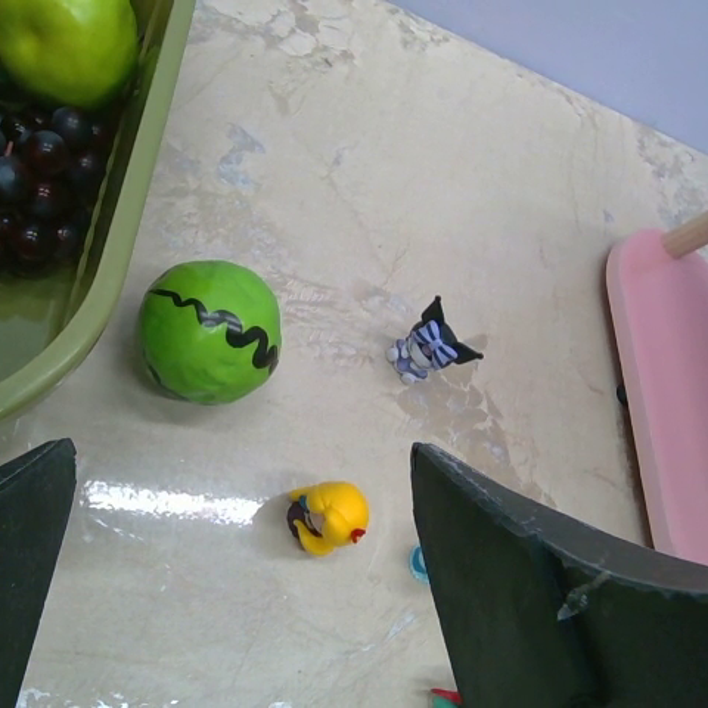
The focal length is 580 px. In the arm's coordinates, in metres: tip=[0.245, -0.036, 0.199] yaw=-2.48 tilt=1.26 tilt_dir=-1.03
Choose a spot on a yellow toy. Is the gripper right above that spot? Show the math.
Yellow toy: at (326, 516)
Where the gripper would land: (122, 530)
Gap right in the image ≈ 0.099 m
Gap up in the image ≈ 0.007 m
Image right, in the arm's axes = (cos(yaw), sin(yaw)) = (cos(-2.48), sin(-2.48)) = (-0.789, -0.614)
Image up, in the arm's axes = (-sin(yaw), cos(yaw)) = (0.614, -0.789)
Move = gap right * image right + gap up * image up = 0.099 * (-0.789, -0.614) + 0.007 * (0.614, -0.789) = (-0.074, -0.066) m
Goal = tip + move = (0.245, -0.036) + (-0.074, -0.066) = (0.171, -0.102) m
Distance to move = sqrt((-0.074)^2 + (-0.066)^2) = 0.099 m
Lined up (within 0.02 m)? 0.099 >= 0.02, so no
